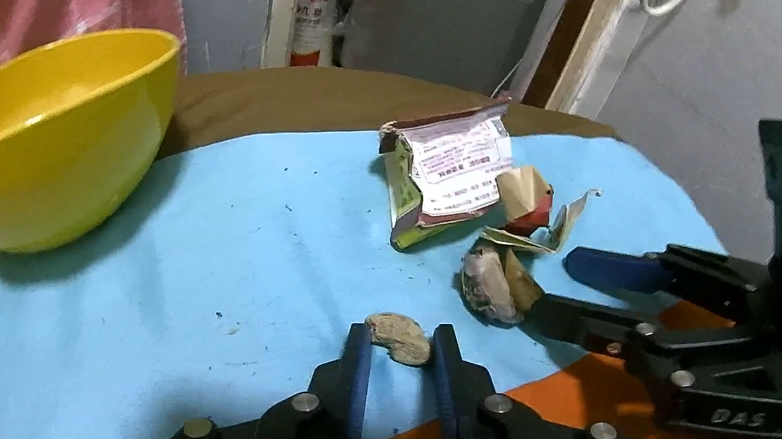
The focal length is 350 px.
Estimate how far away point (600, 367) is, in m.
0.130
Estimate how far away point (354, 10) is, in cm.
115.1
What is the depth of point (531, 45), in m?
1.014
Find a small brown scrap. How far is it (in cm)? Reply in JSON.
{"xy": [399, 338], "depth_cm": 11.7}
